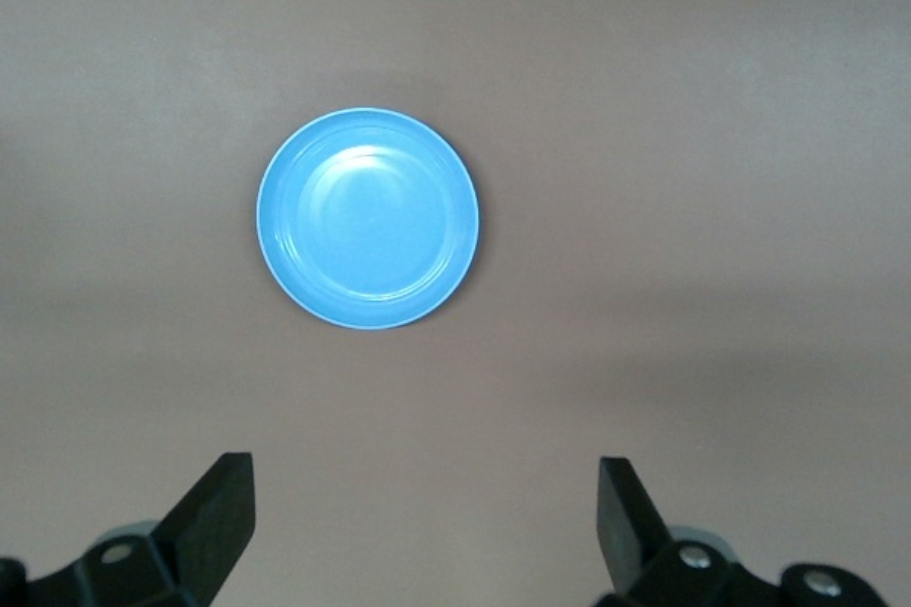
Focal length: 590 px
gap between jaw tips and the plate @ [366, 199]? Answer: Distance is 398 mm.
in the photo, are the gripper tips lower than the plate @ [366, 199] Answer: Yes.
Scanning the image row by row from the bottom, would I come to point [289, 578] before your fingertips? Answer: Yes.
